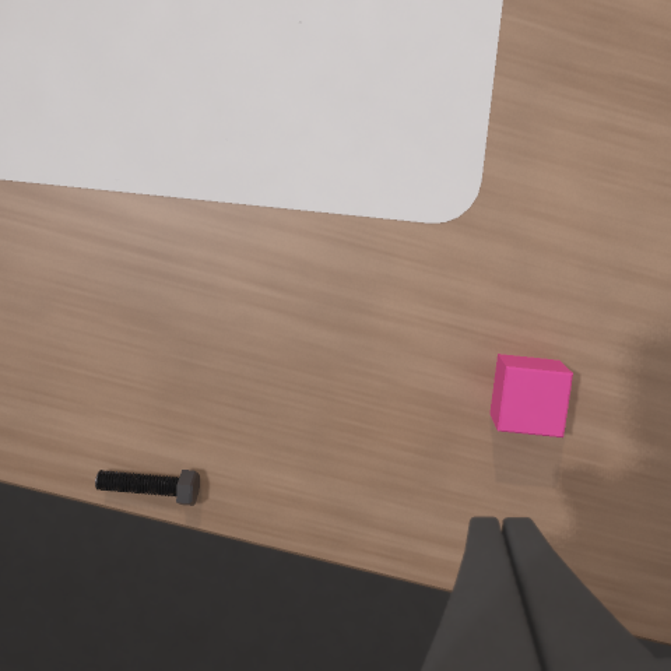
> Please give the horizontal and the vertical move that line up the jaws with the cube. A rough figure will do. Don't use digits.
two centimetres right / zero centimetres up
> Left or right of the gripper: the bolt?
left
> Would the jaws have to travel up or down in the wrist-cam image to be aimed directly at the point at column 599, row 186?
up
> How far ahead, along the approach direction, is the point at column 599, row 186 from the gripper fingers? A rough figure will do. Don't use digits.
thirteen centimetres
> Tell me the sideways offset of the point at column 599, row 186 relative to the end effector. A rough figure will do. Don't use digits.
five centimetres right
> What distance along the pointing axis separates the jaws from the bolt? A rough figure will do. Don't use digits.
eleven centimetres
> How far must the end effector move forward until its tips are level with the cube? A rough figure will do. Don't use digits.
ten centimetres
